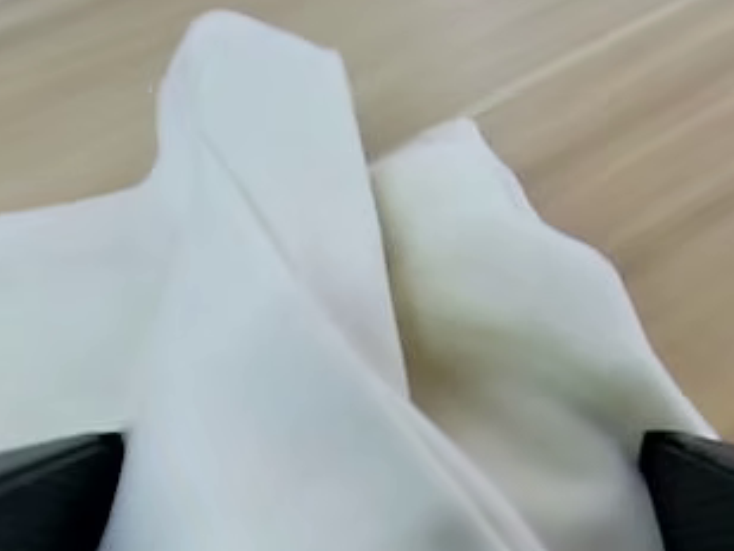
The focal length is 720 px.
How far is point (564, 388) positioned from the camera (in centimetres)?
10.3

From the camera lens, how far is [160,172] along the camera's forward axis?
0.487ft

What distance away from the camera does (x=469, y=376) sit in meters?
0.105

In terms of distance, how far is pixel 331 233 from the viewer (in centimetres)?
11.3

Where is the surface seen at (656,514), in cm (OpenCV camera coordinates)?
(3.6, 3.0, 8.9)

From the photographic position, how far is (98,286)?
5.03 inches

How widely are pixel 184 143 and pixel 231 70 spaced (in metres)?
0.019

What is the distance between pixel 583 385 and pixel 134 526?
6.4 centimetres

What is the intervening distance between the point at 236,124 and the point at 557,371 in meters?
0.072

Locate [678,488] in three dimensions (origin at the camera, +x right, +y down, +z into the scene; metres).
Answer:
(0.036, 0.025, 0.084)

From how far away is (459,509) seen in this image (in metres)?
0.081

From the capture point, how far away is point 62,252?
13.5 centimetres

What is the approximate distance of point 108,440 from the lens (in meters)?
0.085

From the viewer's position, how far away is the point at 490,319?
10.8 cm

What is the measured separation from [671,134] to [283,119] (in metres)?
0.080

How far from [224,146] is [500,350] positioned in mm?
60

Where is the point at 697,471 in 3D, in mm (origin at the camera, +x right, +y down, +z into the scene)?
(37, 22, 81)
